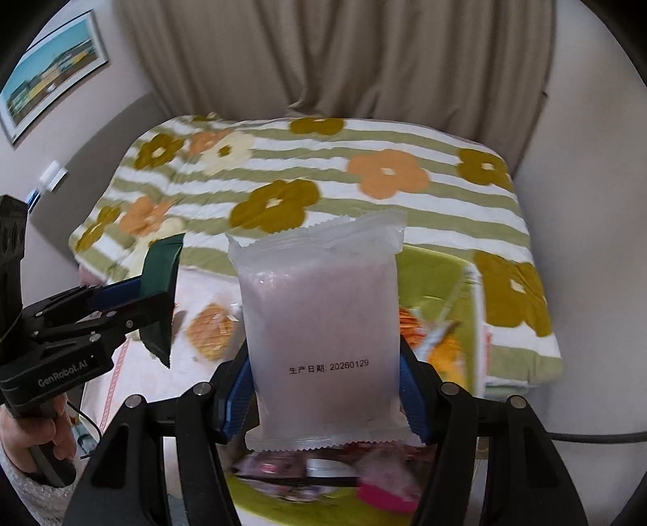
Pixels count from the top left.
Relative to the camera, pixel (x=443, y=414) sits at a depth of 2.6 inches.
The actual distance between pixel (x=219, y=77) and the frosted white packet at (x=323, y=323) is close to 63.6 inches.
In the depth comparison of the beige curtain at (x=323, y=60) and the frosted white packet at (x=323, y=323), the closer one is the frosted white packet.
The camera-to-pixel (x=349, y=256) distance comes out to 3.8 inches.
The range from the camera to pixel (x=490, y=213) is 24.9 inches.
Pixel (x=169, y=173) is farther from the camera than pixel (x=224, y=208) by 5.7 inches.
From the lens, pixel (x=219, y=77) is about 39.9 inches away.
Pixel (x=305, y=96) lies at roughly 39.5 inches from the camera.
